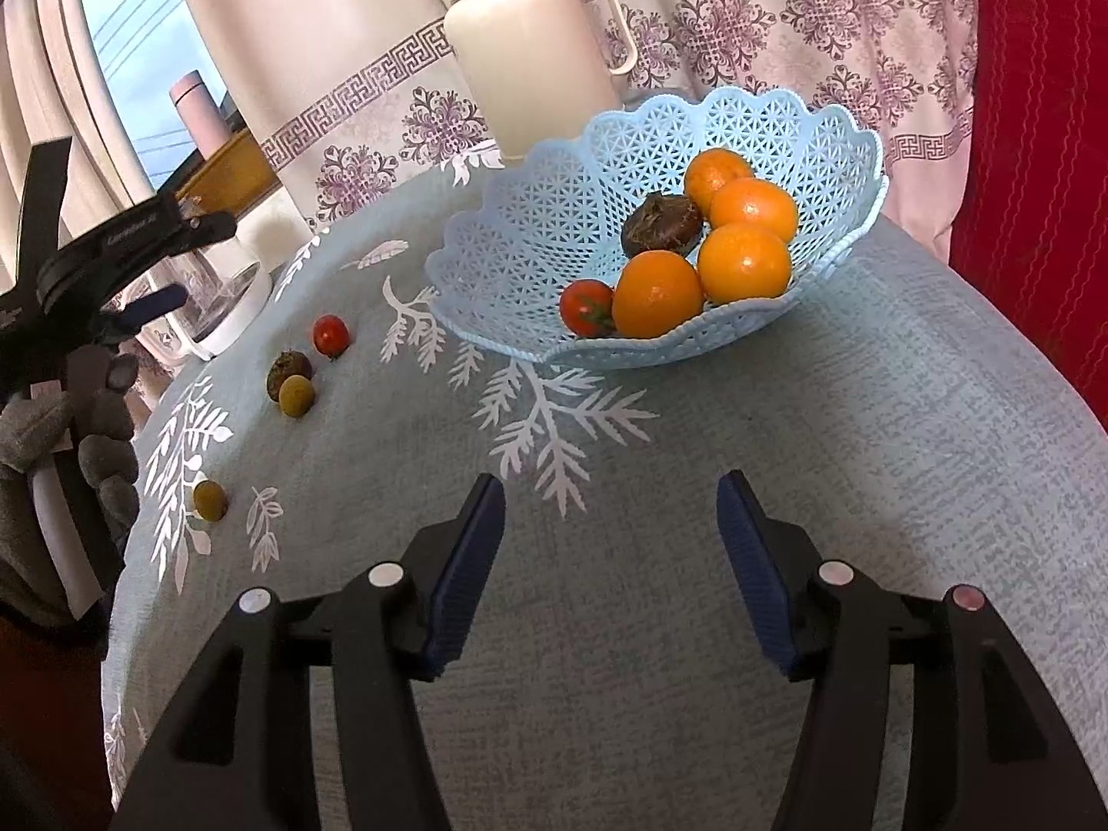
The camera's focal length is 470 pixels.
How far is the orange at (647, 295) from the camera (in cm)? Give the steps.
Actual size ≈ 3.6 cm
Edge pixels: (611, 310), (697, 275)
Apparent size = √((697 - 611)² + (310 - 275)²) = 93 px
Depth = focal length · actual size / apparent size = 470 · 3.6 / 93 = 18.2 cm
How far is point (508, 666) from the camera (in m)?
0.121
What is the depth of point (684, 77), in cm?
58.0
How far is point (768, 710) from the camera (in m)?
0.088
